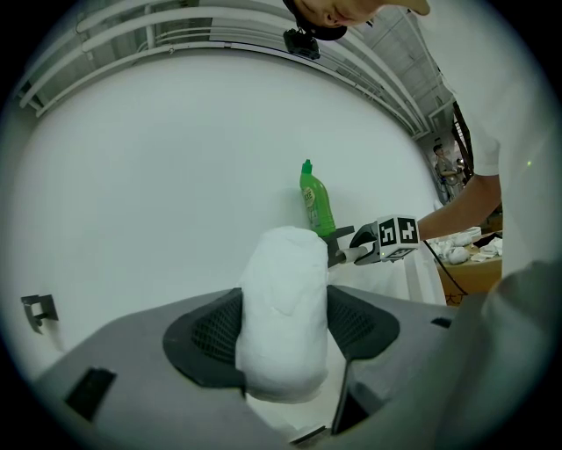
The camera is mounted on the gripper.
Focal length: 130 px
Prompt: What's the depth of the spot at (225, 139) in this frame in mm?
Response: 372 mm

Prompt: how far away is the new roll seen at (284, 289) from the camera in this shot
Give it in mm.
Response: 71 mm

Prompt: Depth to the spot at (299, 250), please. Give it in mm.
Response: 88 mm

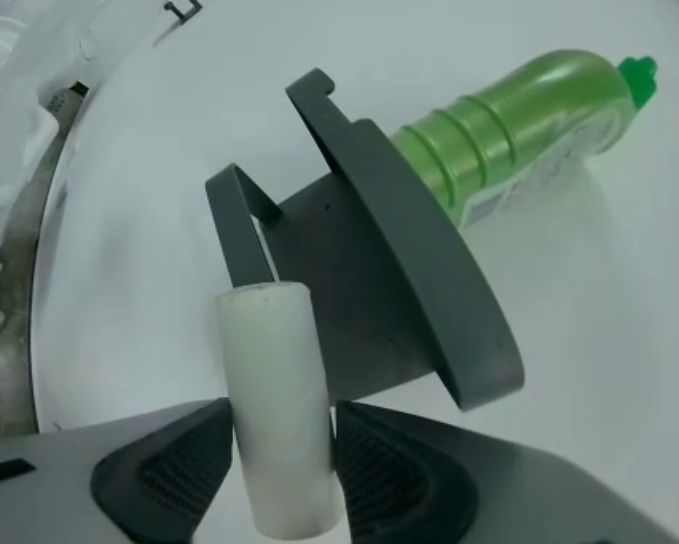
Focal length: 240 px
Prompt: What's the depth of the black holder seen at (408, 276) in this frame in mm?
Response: 75 mm

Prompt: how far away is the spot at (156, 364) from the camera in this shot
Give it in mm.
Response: 204 mm

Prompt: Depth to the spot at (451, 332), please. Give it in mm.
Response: 70 mm

